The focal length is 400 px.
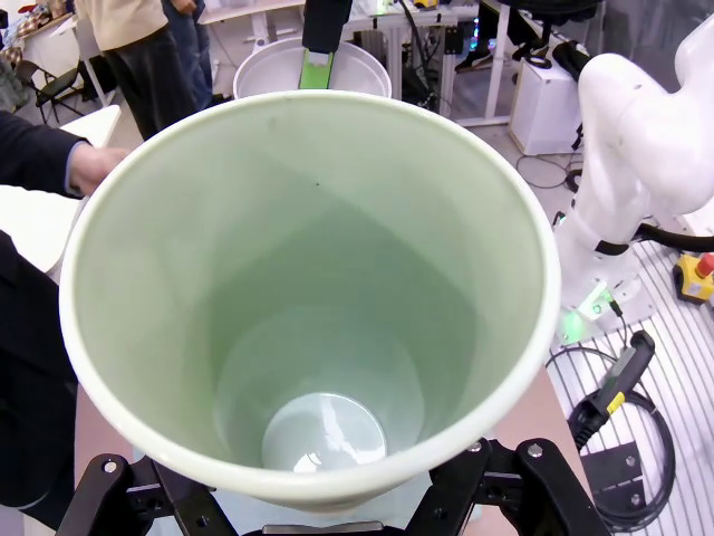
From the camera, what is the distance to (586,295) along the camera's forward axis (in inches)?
22.97

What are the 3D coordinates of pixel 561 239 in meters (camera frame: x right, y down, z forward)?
(0.335, -0.059, 0.575)

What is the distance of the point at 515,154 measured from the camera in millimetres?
2016

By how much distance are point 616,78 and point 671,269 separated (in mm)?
505

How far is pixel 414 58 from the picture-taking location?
2.002m

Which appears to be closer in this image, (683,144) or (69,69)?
(683,144)

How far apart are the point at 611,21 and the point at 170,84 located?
3.358 meters

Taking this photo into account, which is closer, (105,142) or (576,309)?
(576,309)

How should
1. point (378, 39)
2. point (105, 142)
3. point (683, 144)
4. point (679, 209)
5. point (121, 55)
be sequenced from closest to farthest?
point (683, 144), point (679, 209), point (105, 142), point (121, 55), point (378, 39)

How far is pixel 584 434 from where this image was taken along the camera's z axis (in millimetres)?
489

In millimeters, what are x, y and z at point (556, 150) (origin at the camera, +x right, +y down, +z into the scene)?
(1141, -696, 1956)

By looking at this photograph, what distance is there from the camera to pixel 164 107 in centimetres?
156.9

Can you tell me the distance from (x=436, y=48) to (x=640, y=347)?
1.740 metres

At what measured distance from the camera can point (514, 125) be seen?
2028mm

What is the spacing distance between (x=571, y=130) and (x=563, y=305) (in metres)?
1.670

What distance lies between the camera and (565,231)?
56.2 cm

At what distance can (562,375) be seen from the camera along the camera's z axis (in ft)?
1.870

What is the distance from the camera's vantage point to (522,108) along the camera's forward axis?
1883mm

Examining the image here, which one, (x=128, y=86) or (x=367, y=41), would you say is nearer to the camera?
(x=128, y=86)

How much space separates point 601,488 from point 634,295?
353 mm

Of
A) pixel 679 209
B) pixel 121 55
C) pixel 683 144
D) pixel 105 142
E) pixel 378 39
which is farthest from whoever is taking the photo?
pixel 378 39

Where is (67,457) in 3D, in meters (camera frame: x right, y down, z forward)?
(-0.379, 0.243, 0.412)

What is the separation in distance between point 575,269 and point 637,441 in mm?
301
